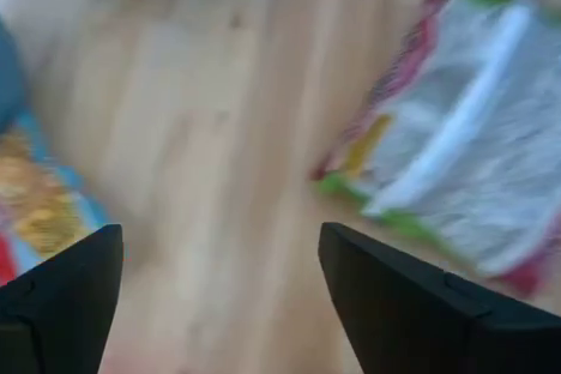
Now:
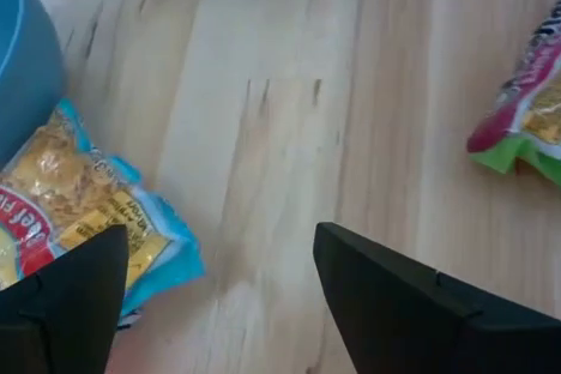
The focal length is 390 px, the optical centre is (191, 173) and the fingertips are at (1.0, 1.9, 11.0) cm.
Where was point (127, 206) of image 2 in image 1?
[68, 206]
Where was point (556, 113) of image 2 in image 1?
[358, 159]
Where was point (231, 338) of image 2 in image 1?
[139, 304]
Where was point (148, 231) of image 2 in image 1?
[82, 226]
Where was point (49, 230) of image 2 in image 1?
[6, 221]
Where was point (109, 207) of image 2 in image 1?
[55, 206]
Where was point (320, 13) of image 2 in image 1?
[235, 58]
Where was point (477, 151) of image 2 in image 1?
[316, 180]
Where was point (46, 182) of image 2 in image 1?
[5, 183]
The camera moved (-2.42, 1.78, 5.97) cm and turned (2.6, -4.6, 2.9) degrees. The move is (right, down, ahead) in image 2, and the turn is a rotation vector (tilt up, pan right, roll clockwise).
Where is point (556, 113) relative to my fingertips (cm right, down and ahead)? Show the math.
In image 1: (358, 159)
Lens distortion: small
Without the rotation = (358, 159) rotated by (-2.6, 4.6, -2.9) degrees = (396, 167)
Shift in x = 396 - 556 = -160 px
Pixels from centre = 396 - 191 = 205 px
Depth = (focal length × move right - pixels from centre × move ahead) / shift = (390 × (-2.42) - 205 × 5.97) / (-160) = (-943.8 - 1223.85) / (-160) = -2167.65 / (-160) = 13.5 cm
Right of the camera ≈ 12.8 cm
Down from the camera ≈ -2.1 cm
Offset = (right, down, depth) - fingertips = (12.8, -2.1, 13.5) - (1.0, 1.9, 11.0) = (11.8, -4.0, 2.5) cm
If I closed now, would that point be between the fingertips? no
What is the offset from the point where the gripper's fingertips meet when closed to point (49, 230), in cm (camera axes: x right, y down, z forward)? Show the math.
In image 1: (6, 221)
Lens distortion: small
Without the rotation = (6, 221) rotated by (-2.6, 4.6, -2.9) degrees = (45, 245)
Shift in y = 245 - 230 = 15 px
Pixels from centre = 245 - 173 = 72 px
Depth = (focal length × move down - pixels from centre × move ahead) / shift = (390 × 1.78 - 72 × 5.97) / 15 = (694.2 - 429.84) / 15 = 264.36 / 15 = 17.6 cm
Right of the camera = (x - centre x) × depth / focal length = (49 - 191) × 17.6 / 390 = -6.4 cm
Down from the camera = (y - centre y) × depth / focal length = (230 - 173) × 17.6 / 390 = 2.6 cm
Offset = (right, down, depth) - fingertips = (-6.4, 2.6, 17.6) - (1.0, 1.9, 11.0) = (-7.4, 0.7, 6.6) cm
If I closed now, would that point be between the fingertips? no
